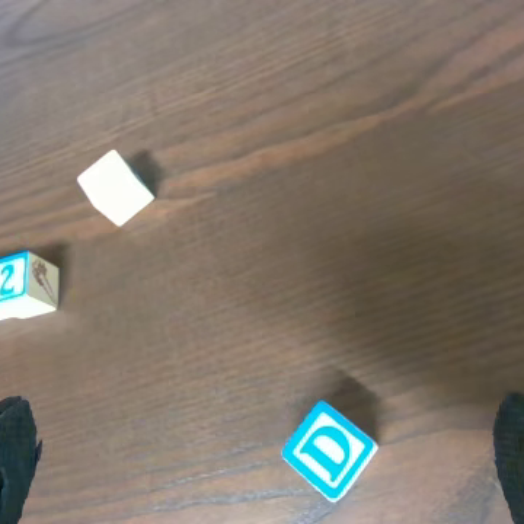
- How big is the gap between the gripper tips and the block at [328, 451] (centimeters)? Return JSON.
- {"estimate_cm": 11.8}
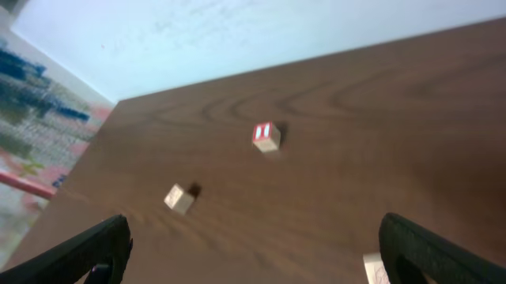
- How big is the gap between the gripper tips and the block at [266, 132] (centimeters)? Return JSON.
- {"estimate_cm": 28.2}
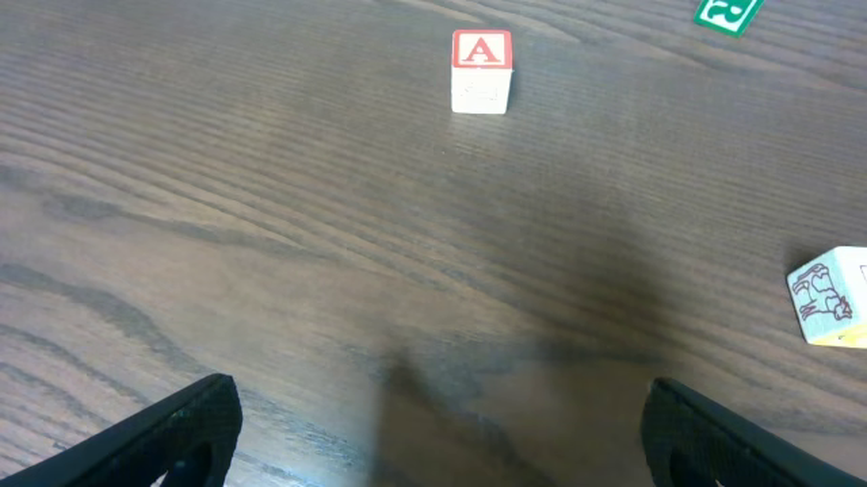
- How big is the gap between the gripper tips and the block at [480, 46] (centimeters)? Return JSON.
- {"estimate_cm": 18.6}
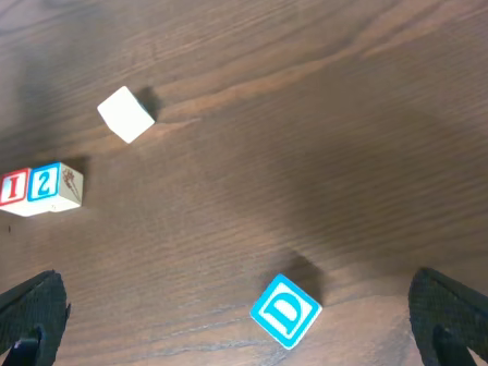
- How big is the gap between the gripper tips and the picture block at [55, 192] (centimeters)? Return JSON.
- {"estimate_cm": 22.7}
